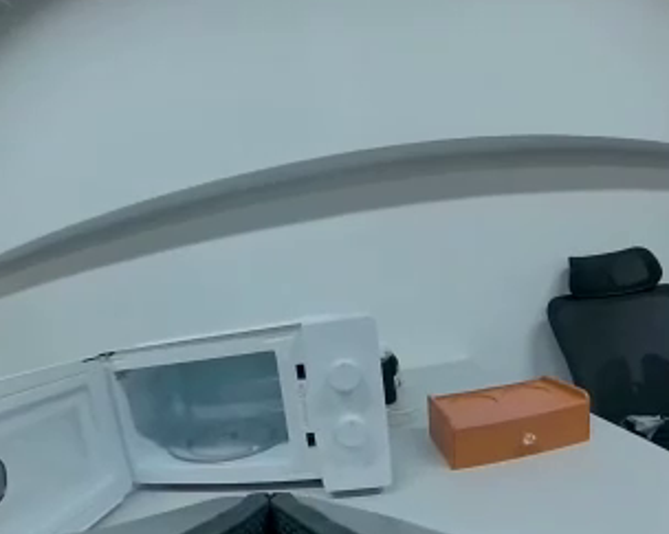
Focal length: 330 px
measured depth of the surface at <445, 194>: 120.6 cm
the surface at <78, 40> depth (from camera): 113.1 cm
the surface at <421, 308> camera distance: 116.4 cm
